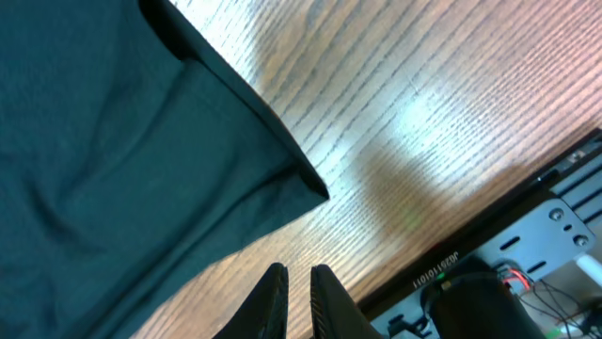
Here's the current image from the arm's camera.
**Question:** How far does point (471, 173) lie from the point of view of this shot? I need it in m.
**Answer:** Point (471, 173) sits about 0.226 meters away.

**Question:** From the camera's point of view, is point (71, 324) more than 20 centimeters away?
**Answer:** yep

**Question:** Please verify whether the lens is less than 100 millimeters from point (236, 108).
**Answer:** nope

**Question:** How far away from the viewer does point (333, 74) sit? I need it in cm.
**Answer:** 18.7 centimeters.

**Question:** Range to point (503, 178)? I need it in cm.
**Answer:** The camera is 23.0 centimeters from point (503, 178).

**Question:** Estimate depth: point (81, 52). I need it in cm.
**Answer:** Its depth is about 17.4 centimeters.

